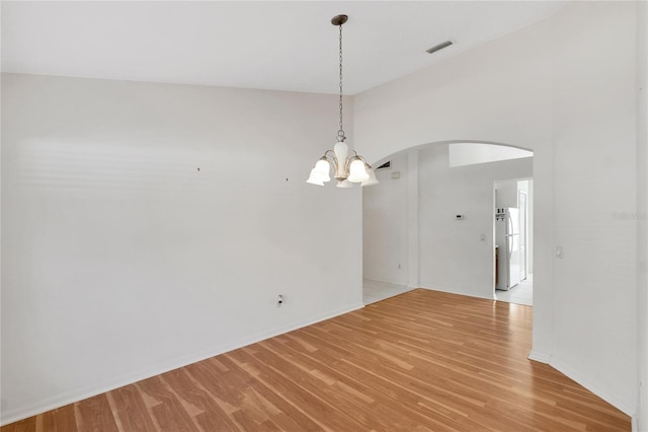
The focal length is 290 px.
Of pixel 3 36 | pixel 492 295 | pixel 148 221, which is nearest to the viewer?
pixel 3 36

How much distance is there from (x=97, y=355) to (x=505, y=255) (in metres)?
6.67

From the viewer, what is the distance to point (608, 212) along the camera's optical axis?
8.04ft

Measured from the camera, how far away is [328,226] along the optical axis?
15.0 ft

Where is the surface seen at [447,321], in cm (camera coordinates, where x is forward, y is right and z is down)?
(431, 182, 156)

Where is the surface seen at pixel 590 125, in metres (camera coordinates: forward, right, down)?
(2.59, 2.37, -0.80)

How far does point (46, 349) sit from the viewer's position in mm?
2549

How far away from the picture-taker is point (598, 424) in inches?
84.7

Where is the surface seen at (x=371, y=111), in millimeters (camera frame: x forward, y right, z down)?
(4684, 756, -1682)

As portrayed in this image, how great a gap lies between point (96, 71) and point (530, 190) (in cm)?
969

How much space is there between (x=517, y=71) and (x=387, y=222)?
4166 millimetres

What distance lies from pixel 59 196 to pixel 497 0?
424 centimetres

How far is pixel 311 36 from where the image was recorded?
2.71m

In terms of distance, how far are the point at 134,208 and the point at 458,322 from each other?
4406 millimetres

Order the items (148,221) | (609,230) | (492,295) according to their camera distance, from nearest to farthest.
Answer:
1. (609,230)
2. (148,221)
3. (492,295)

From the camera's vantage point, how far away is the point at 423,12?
2.56 metres

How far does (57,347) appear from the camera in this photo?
2.59 metres

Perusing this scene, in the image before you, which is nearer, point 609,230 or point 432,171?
point 609,230

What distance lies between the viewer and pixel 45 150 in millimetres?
2557

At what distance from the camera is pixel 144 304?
3.02 metres

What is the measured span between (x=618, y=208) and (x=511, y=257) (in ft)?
13.5

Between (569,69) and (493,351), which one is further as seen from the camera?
(493,351)

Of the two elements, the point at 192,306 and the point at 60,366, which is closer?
the point at 60,366
